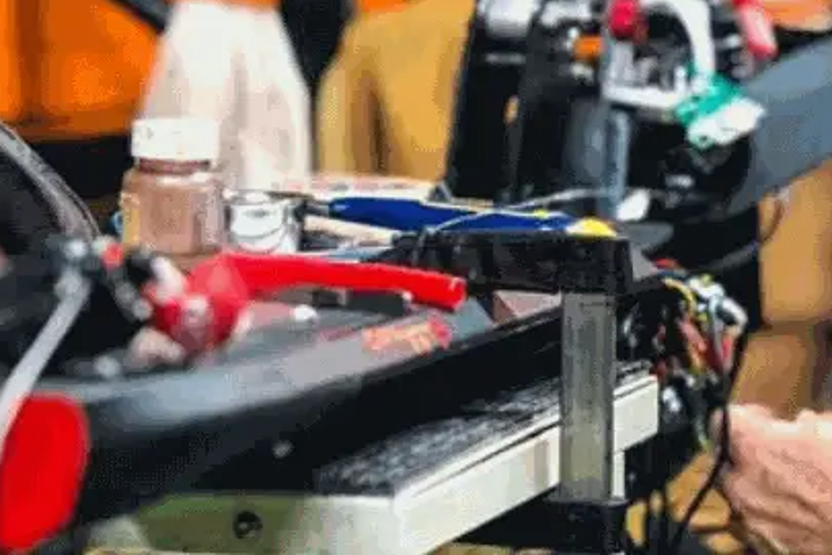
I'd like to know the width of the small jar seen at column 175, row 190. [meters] 0.052 meters
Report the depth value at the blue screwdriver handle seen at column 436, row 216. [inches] 71.6 inches
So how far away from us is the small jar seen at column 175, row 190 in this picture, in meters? 1.718 meters
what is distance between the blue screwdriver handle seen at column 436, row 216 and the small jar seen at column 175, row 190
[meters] 0.168 meters
